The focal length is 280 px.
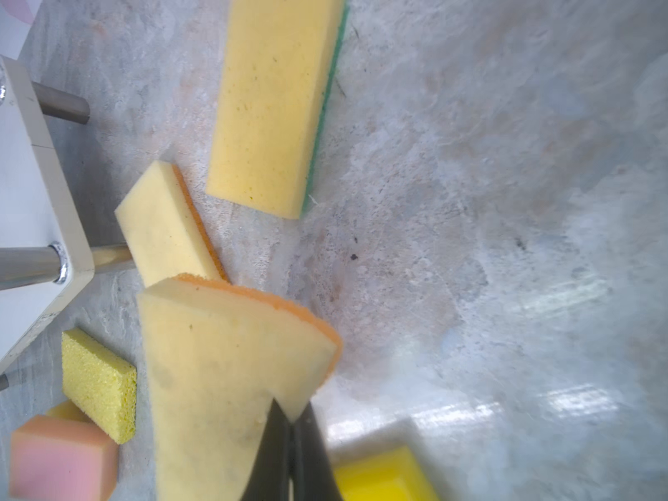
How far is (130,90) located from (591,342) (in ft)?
1.160

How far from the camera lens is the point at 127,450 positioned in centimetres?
28.2

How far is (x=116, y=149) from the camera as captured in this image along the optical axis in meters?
0.244

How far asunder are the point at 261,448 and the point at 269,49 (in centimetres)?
17.9

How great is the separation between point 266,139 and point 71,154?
0.915 feet

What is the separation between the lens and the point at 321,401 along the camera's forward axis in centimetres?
18.9

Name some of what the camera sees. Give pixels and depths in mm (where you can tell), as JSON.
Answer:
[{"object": "white shelf", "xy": [11, 195], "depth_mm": 203}, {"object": "orange-backed sponge", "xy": [216, 360]}]

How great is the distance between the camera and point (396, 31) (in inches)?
6.06

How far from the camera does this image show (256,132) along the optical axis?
163 millimetres

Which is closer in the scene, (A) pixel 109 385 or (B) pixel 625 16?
(B) pixel 625 16

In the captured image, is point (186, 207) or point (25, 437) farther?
point (25, 437)

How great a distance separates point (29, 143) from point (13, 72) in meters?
0.070

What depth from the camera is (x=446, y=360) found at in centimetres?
16.0

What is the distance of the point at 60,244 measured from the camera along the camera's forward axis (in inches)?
7.05

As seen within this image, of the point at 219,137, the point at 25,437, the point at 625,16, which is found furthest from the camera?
the point at 25,437

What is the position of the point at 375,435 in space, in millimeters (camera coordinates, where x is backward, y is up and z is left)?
(-178, -106, -23)

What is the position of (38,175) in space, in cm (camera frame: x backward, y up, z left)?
(-18.2, 5.5, 22.6)

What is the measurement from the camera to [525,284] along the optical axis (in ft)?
0.480
